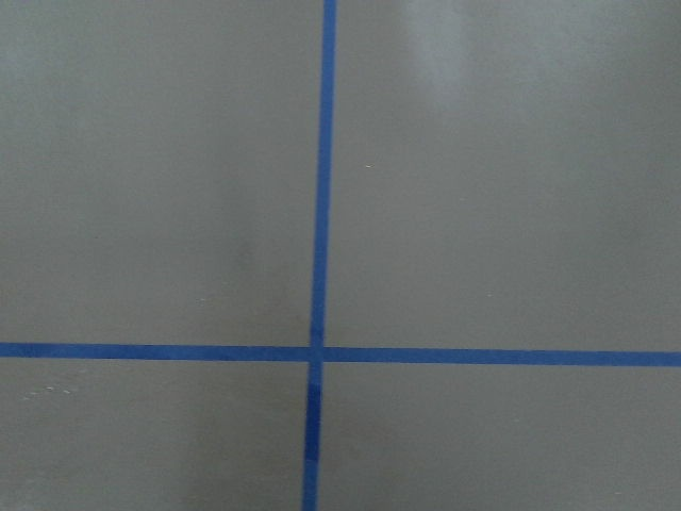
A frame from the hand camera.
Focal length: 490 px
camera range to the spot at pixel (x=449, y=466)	32.9 centimetres
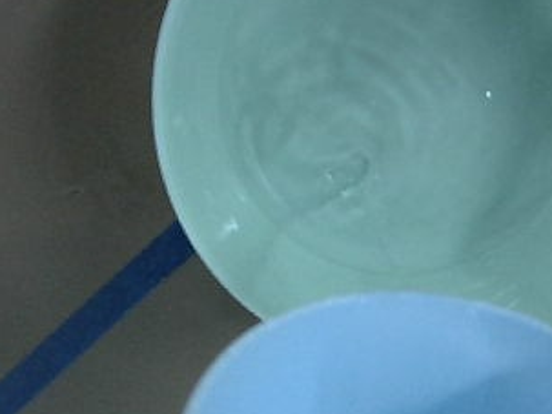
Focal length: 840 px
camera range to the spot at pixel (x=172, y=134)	18.3 centimetres
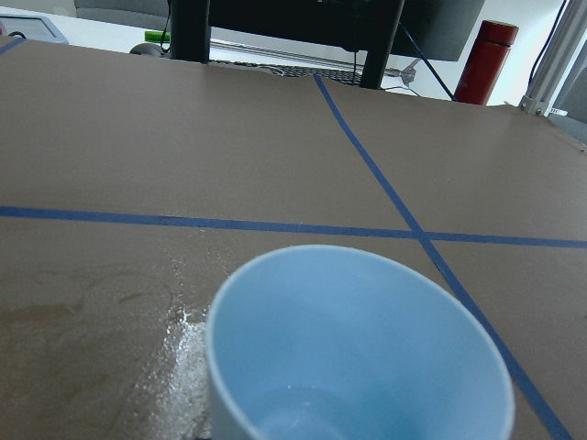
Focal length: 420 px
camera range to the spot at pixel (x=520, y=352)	23.9 centimetres
